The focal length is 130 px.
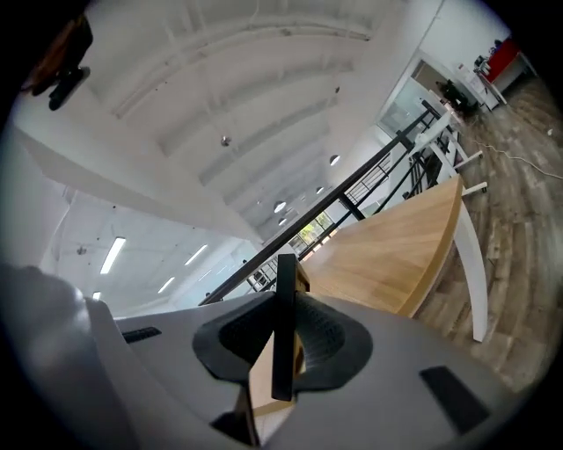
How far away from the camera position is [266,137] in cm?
362.4

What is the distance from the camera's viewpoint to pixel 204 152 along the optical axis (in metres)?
2.703

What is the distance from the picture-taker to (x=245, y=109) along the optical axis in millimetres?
2450

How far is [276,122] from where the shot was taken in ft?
11.170

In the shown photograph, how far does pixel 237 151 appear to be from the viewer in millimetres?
3429

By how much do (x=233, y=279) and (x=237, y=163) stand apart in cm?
375.1

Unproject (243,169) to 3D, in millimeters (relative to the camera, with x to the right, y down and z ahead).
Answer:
(-1374, -1911, 4139)

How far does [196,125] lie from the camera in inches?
78.19

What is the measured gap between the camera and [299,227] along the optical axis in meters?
1.064

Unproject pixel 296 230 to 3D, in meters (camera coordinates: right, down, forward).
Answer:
(0.093, 0.035, 1.060)

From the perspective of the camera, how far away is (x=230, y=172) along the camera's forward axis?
3.849 m

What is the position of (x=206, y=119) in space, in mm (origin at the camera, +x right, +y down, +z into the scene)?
(-1577, -2152, 2033)

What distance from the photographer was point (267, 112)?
2.926 m

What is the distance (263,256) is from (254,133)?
369.7 cm
